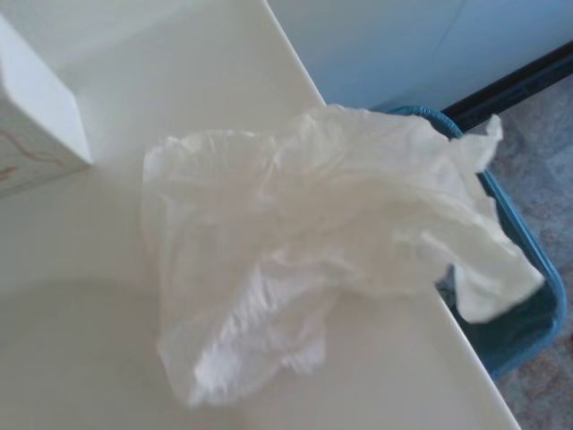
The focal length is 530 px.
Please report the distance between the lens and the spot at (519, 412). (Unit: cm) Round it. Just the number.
104

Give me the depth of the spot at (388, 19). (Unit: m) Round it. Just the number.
0.51

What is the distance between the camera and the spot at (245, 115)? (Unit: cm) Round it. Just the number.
27

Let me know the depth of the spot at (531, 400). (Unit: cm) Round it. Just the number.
105

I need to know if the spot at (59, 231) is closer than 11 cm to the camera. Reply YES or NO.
NO

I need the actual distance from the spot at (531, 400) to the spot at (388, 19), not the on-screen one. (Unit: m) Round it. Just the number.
0.85

